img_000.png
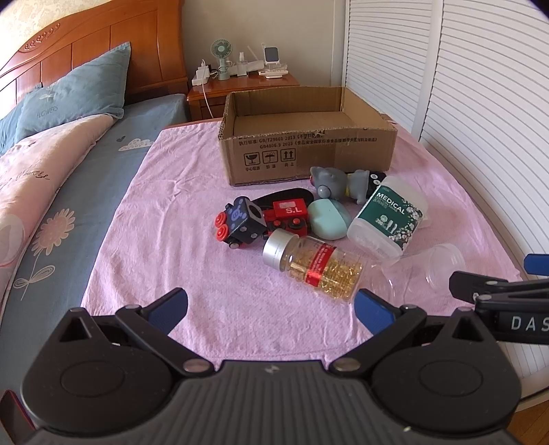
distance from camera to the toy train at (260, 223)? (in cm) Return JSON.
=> {"value_cm": 25.5}
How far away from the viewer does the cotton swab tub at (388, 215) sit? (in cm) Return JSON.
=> {"value_cm": 24.0}
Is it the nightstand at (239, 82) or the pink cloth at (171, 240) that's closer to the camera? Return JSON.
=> {"value": "pink cloth"}
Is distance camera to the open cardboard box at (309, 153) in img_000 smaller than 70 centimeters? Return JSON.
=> {"value": true}
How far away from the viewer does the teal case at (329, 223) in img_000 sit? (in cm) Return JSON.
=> {"value_cm": 27.5}
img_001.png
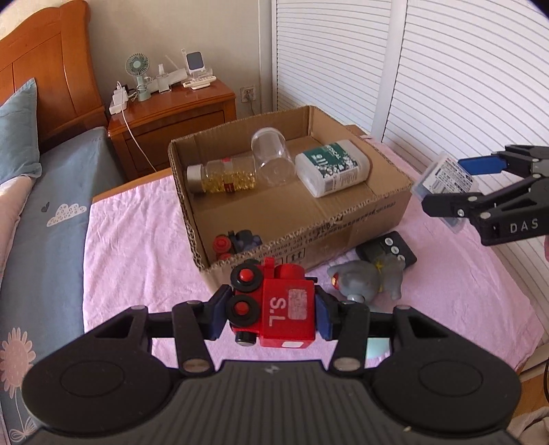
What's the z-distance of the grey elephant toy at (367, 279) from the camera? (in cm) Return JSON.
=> {"value_cm": 22.2}
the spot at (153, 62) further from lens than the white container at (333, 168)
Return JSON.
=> {"value": true}
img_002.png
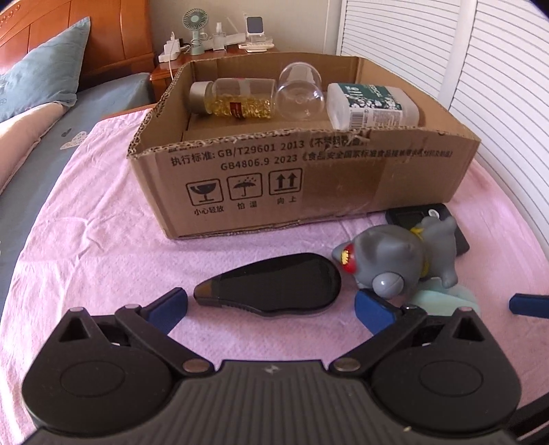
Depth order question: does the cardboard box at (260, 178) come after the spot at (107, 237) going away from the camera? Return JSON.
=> {"value": false}
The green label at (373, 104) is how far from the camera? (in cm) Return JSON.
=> {"value_cm": 20.1}
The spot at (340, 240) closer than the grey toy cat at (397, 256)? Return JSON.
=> {"value": false}
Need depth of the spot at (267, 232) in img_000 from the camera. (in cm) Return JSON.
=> {"value_cm": 27.1}
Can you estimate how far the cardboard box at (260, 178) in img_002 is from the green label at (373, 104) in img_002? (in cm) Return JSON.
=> {"value_cm": 14.3}
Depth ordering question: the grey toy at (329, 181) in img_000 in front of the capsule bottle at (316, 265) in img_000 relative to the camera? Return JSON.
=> {"value": false}
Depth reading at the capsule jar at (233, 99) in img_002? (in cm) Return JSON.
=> {"value_cm": 24.0}
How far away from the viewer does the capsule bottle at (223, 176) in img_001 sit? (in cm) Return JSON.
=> {"value_cm": 32.4}
